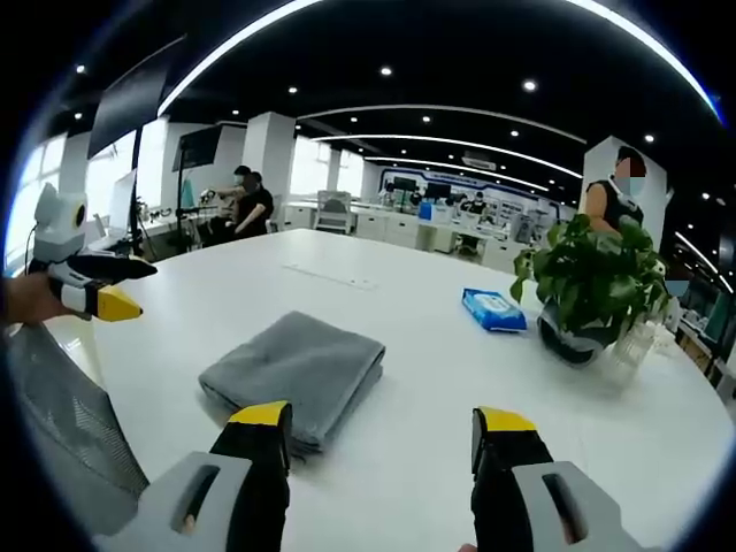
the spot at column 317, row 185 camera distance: 5.28 metres
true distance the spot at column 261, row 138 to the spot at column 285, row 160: 0.74 metres
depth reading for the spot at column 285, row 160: 4.10 metres
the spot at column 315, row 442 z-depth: 0.18 metres
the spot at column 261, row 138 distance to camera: 3.46 metres
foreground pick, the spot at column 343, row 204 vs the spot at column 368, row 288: The spot at column 368, row 288
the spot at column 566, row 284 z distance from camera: 0.35 metres
